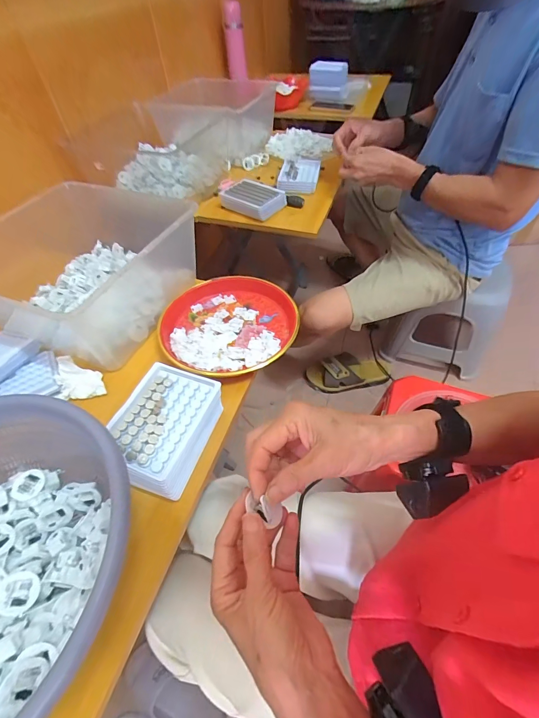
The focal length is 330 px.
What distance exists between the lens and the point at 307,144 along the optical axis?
0.955 m

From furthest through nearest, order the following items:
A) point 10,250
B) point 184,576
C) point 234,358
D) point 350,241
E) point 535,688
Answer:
point 350,241 → point 10,250 → point 234,358 → point 184,576 → point 535,688

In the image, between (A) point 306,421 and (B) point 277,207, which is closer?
(A) point 306,421

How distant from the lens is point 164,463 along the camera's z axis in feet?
1.152

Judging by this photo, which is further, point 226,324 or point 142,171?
point 142,171

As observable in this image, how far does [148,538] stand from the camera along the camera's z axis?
0.416 m

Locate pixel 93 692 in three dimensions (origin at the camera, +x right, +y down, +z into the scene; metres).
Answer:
(-0.165, 0.312, 0.309)

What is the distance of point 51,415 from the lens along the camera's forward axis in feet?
1.116

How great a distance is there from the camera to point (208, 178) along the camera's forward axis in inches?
34.73

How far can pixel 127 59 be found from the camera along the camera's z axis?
0.954 m

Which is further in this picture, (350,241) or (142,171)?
(350,241)

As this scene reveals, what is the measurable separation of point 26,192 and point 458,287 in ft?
3.616

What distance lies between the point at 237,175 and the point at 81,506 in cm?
87.6

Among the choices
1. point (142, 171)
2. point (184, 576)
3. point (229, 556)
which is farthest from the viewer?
point (142, 171)

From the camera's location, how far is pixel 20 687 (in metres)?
0.252

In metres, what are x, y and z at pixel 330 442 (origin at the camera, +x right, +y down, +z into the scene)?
(0.047, 0.064, 0.252)

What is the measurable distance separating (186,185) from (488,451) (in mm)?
860

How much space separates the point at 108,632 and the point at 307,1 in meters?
1.777

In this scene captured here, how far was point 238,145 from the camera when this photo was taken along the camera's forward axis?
0.904m

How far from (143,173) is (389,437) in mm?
874

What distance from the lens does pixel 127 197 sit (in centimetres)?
63.6

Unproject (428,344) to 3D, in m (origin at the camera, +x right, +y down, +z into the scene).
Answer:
(0.488, -0.045, 1.011)

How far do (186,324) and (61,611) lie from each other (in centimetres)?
38.9
